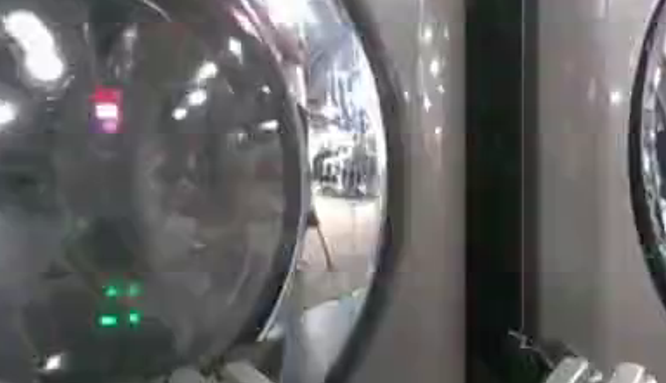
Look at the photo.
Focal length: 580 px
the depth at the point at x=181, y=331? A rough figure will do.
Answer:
527 mm
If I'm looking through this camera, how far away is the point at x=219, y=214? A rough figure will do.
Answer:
513 mm
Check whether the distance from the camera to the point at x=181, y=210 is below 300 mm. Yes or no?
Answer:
no
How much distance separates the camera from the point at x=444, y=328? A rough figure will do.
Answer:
513 mm
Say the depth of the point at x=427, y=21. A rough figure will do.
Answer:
489 mm
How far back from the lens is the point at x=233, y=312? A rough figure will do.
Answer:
510 mm
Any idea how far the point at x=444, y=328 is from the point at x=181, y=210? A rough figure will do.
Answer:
259 mm
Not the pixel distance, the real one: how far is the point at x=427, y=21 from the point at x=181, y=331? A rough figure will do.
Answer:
350 mm
